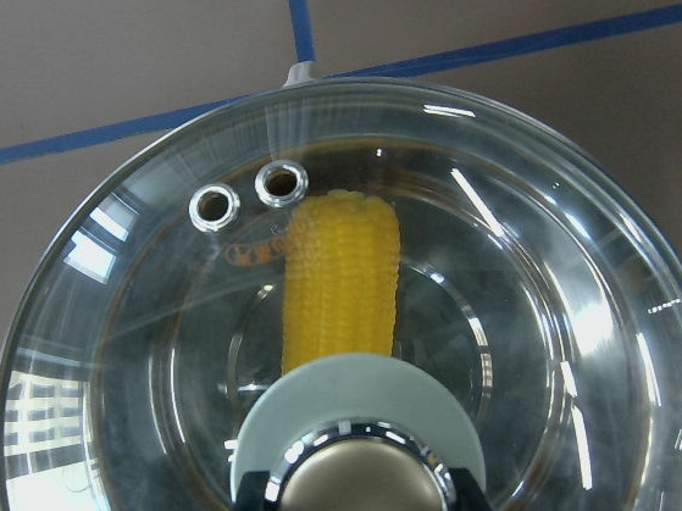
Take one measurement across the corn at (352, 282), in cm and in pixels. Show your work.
Real span ~ 4.7 cm
Edges: (284, 280), (395, 284)
Span in the image = sqrt((395 - 284)**2 + (284 - 280)**2) = 111 px
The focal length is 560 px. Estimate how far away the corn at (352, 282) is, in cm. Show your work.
Depth = focal length * real span / span in the image = 560 * 4.7 / 111 = 23.7 cm
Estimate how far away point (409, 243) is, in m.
0.269
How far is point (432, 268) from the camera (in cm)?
27.5
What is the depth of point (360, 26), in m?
0.318
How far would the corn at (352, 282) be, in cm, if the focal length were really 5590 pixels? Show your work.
Depth = focal length * real span / span in the image = 5590 * 4.7 / 111 = 236.7 cm
